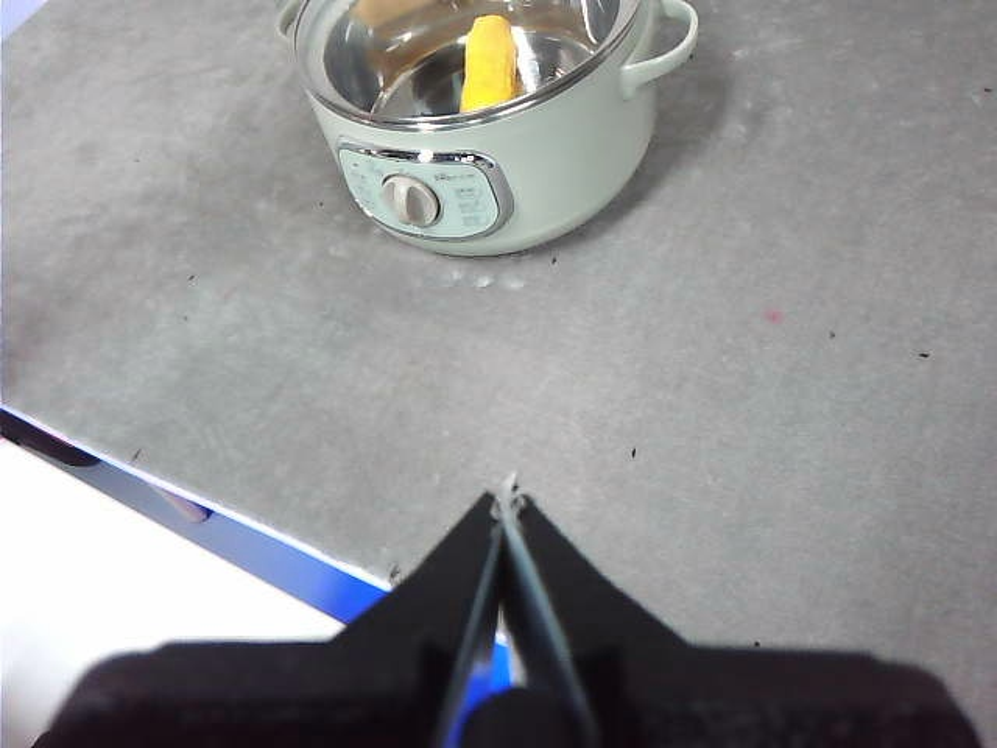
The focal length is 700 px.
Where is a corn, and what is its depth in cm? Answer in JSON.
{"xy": [486, 64], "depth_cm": 52.0}
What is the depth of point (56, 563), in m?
0.46
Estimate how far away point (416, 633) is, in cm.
8.0
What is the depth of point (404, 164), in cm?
43.5
